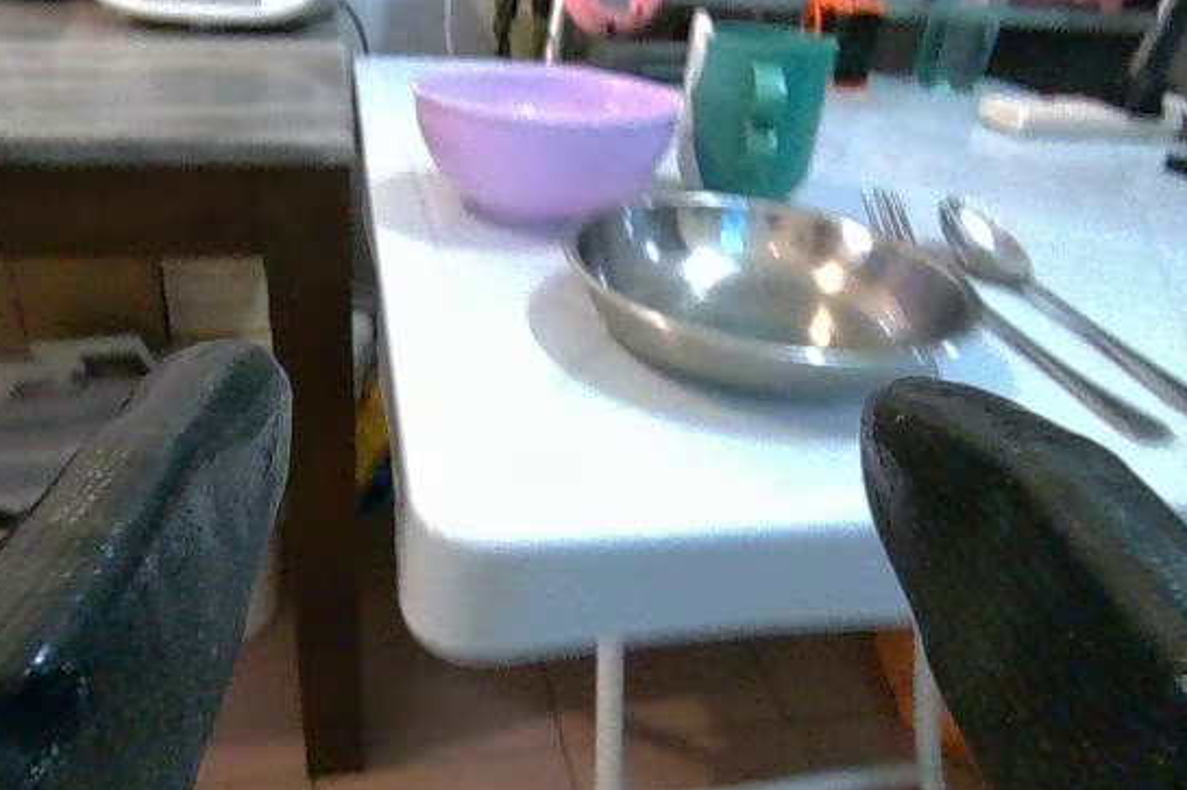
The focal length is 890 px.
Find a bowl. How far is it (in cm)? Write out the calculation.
Pixel: (539, 140)
Opposite edges: (427, 142), (669, 142)
Apparent span = 669 - 427 = 242 px
Physical span ≈ 12.0 cm
Distance = focal length · physical span / apparent span = 890 · 12.0 / 242 = 44.1 cm
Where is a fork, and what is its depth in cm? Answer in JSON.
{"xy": [887, 210], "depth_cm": 53.2}
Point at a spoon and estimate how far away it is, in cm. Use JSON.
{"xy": [987, 249], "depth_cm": 44.0}
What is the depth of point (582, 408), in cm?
30.0
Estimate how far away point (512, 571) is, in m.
0.239
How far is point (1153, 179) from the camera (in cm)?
67.6
